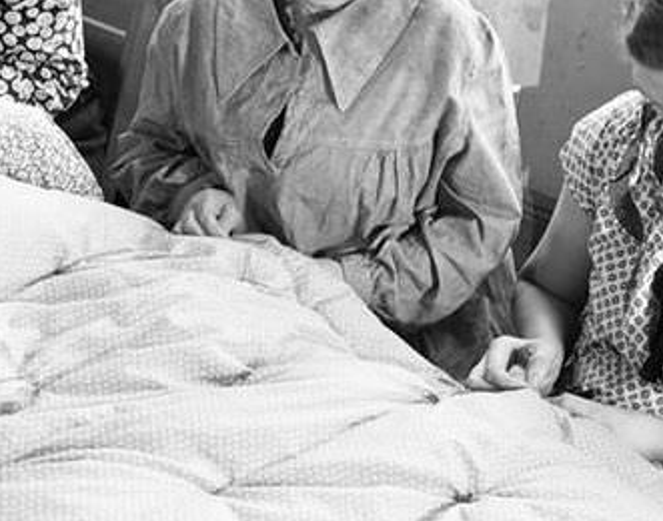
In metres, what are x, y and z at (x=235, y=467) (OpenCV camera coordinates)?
(-0.10, 0.22, 1.91)

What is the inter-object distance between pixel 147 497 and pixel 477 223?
35.3 inches

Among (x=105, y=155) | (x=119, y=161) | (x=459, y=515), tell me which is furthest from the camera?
(x=105, y=155)

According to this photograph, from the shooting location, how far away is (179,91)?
2.69 meters

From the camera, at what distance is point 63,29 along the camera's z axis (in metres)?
3.12

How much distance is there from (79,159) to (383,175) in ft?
1.52

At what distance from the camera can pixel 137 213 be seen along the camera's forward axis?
104 inches

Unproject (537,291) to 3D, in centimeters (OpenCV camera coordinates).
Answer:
(29, 4, 254)

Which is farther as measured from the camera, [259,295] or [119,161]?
[119,161]

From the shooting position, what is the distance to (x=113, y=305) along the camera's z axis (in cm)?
218

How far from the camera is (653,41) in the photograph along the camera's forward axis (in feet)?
6.66

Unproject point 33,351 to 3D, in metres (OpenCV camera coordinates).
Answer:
(-0.35, 0.11, 2.12)

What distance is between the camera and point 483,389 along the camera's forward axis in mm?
2251

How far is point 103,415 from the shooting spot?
198 centimetres

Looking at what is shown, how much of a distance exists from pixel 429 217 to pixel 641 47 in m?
0.62

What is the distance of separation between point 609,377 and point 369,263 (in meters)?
0.39

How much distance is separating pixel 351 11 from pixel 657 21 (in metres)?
0.59

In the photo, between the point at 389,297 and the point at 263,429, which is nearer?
the point at 263,429

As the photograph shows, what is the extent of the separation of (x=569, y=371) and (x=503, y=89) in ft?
1.37

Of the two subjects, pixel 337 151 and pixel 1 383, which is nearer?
pixel 1 383

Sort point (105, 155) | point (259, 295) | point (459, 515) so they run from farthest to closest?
point (105, 155) → point (259, 295) → point (459, 515)

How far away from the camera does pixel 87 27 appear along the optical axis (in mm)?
4048

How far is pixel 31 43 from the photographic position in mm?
3090
